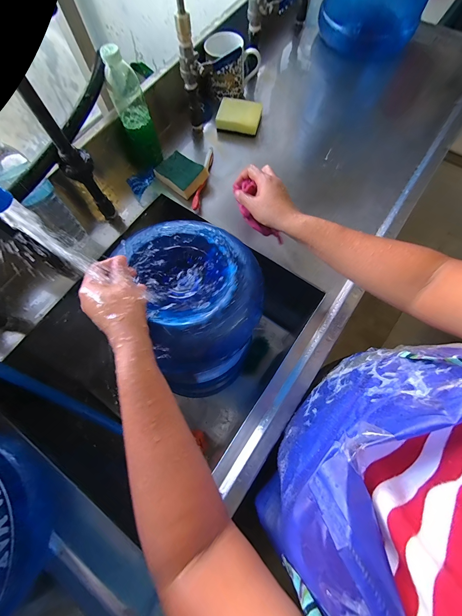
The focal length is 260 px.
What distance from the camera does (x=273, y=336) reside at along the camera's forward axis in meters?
0.809

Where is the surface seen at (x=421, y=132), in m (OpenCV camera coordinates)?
(0.472, -0.436, 0.640)

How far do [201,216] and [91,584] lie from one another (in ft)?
2.105

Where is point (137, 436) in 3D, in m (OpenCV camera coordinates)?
(-0.090, 0.124, 0.250)

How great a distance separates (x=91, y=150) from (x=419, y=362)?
69.1 cm

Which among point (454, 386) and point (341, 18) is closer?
point (454, 386)

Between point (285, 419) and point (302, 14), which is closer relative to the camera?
point (285, 419)

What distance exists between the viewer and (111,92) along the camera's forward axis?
465 millimetres

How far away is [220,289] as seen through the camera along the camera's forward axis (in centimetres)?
37.5

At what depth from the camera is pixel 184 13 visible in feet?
1.440

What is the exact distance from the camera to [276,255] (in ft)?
1.722

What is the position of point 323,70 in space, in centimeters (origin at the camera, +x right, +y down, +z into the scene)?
(25.9, -66.9, 72.7)

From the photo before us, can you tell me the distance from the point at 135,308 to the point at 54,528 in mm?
370

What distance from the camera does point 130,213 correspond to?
573 millimetres

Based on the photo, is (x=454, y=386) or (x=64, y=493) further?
(x=64, y=493)

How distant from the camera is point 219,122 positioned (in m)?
0.614

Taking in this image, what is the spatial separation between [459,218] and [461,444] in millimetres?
2073

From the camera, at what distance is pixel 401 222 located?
0.538 metres

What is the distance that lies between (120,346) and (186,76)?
56.9 cm

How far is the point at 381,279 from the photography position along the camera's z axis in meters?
0.358

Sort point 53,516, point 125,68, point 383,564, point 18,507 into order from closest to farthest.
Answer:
point 383,564 → point 18,507 → point 53,516 → point 125,68

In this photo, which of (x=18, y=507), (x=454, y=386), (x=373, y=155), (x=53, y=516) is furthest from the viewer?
(x=373, y=155)

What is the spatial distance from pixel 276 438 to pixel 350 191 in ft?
1.778
